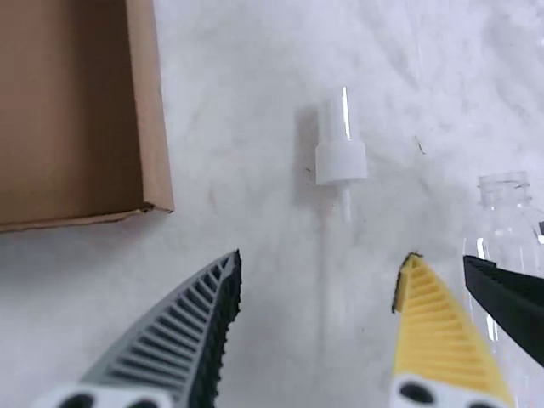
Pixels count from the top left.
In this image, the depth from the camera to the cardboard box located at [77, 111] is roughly 174 mm.
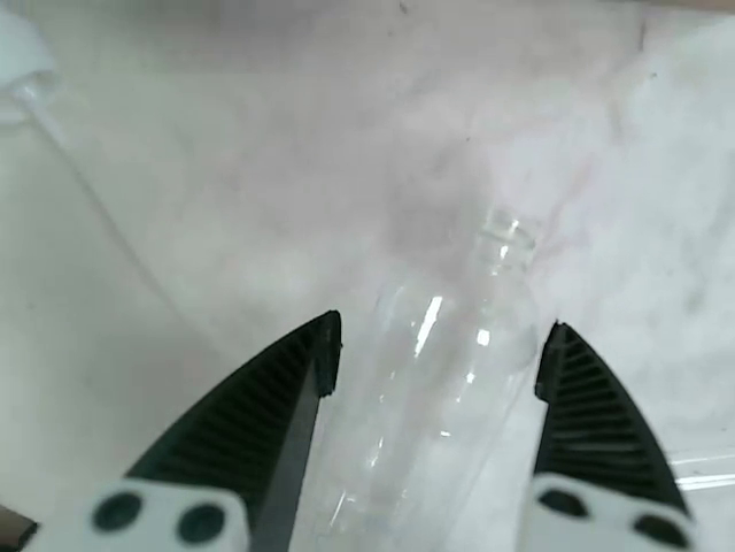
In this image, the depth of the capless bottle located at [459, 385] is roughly 158 mm.
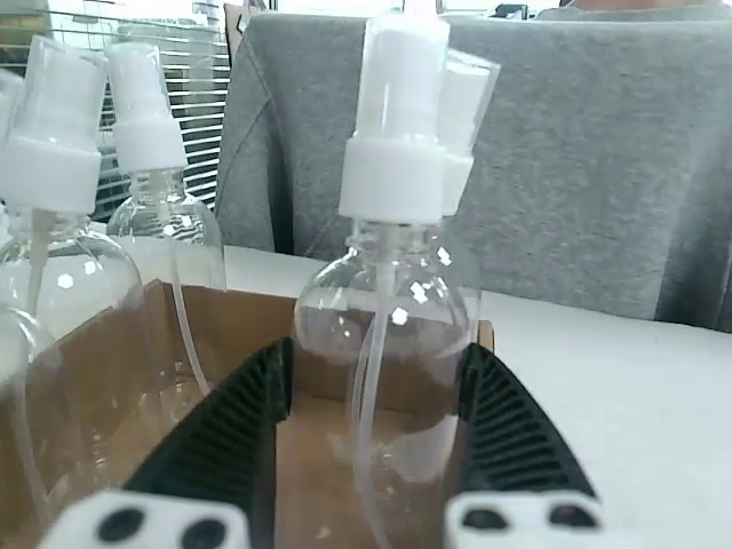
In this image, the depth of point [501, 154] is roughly 318 mm.
